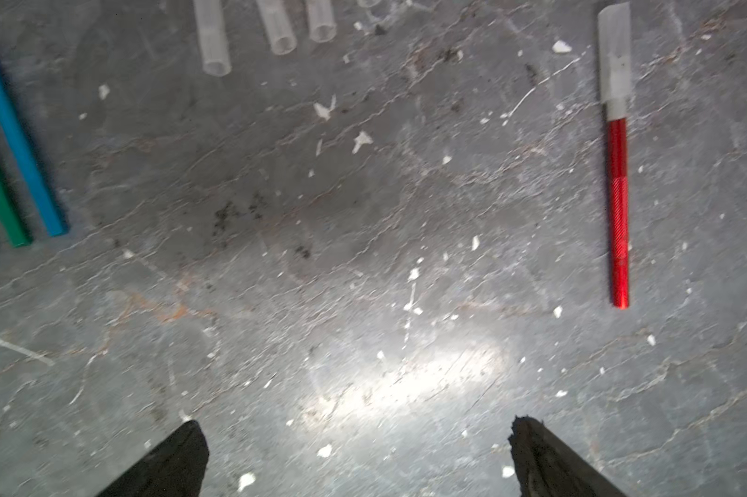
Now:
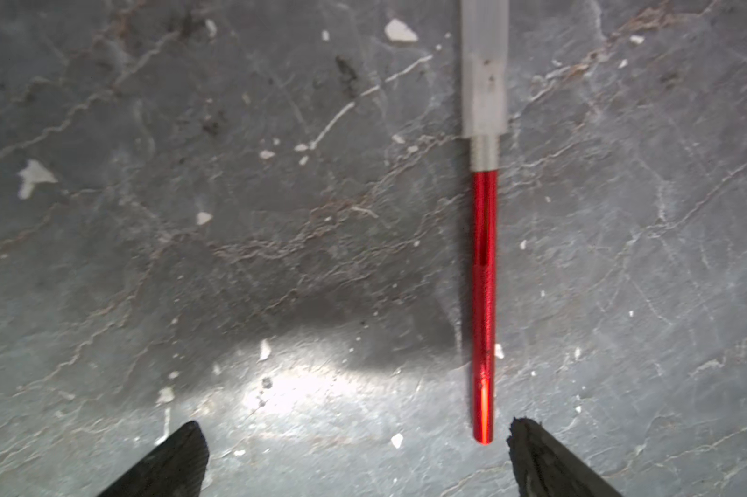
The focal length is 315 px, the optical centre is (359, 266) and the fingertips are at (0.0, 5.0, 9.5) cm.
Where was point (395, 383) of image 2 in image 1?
[557, 268]
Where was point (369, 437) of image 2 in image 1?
[539, 308]
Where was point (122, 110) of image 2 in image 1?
[410, 101]
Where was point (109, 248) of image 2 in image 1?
[394, 179]
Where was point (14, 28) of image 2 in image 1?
[364, 64]
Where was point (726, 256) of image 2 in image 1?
out of view
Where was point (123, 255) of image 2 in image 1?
[401, 183]
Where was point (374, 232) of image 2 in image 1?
[544, 165]
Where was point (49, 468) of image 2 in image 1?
[341, 324]
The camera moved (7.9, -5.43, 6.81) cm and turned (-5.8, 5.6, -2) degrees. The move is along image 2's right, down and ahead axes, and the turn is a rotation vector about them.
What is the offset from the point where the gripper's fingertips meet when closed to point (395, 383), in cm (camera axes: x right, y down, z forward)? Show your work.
Match in image 1: (557, 268)
Lens distortion: small
With the camera's turn undone = (557, 268) rotated by (5.8, -5.6, 2) degrees = (517, 243)
Shift in y = 243 - 383 = -140 px
Pixels from centre = 243 - 266 = -23 px
Depth = (focal length × move down - pixels from centre × move ahead) / shift = (315 × (-5.43) - (-23) × 6.81) / (-140) = (-1710.45 - (-156.63)) / (-140) = -1553.82 / (-140) = 11.1 cm
Right of the camera ≈ 1.3 cm
Down from the camera ≈ 3.9 cm
From the fingertips = (right, down, depth) - fingertips = (1.3, 3.9, 11.1) - (0.0, 5.0, 9.5) = (1.3, -1.1, 1.6) cm
If I closed now, would that point be between the fingertips? no
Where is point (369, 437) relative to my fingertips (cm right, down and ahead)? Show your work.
Match in image 1: (539, 308)
Lens distortion: small
With the camera's turn undone = (539, 308) rotated by (5.8, -5.6, 2) degrees = (498, 280)
Shift in y = 280 - 437 = -157 px
Pixels from centre = 280 - 266 = 14 px
Depth = (focal length × move down - pixels from centre × move ahead) / shift = (315 × (-5.43) - 14 × 6.81) / (-157) = (-1710.45 - 95.34) / (-157) = -1805.79 / (-157) = 11.5 cm
Right of the camera ≈ 0.4 cm
Down from the camera ≈ 5.9 cm
From the fingertips = (right, down, depth) - fingertips = (0.4, 5.9, 11.5) - (0.0, 5.0, 9.5) = (0.4, 0.9, 2.0) cm
If I closed now, would that point be between the fingertips? maybe
